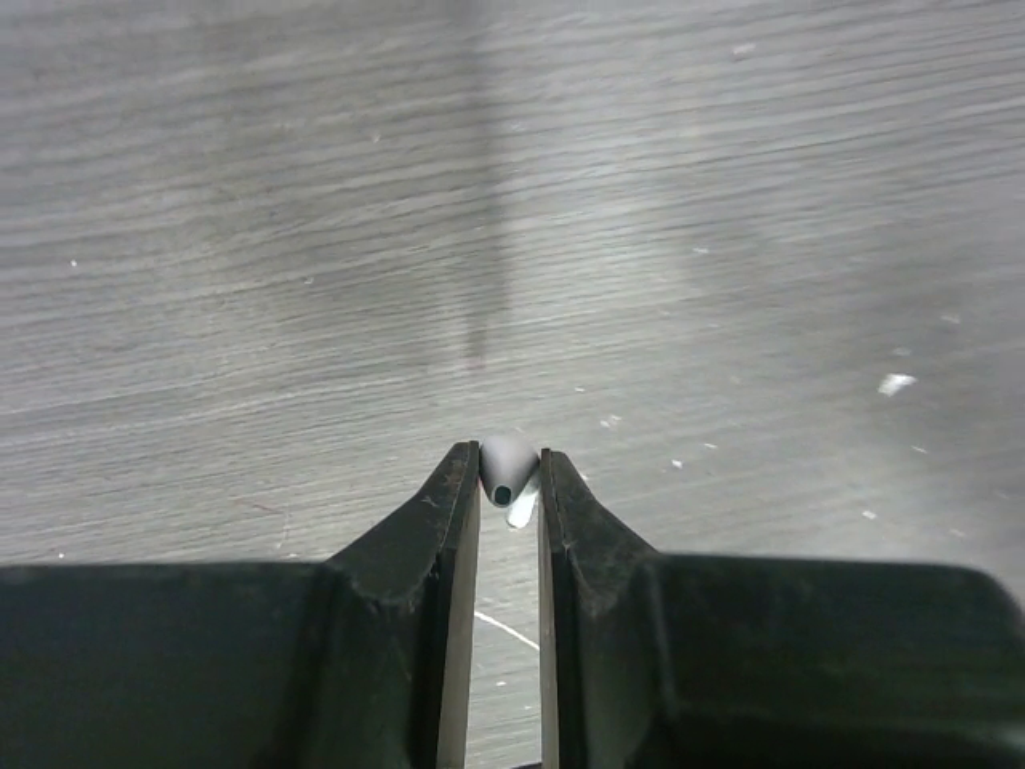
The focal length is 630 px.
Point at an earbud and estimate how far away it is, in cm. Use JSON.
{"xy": [510, 460], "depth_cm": 13.3}
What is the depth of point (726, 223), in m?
0.183
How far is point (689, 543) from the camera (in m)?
0.245
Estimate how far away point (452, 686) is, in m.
0.082
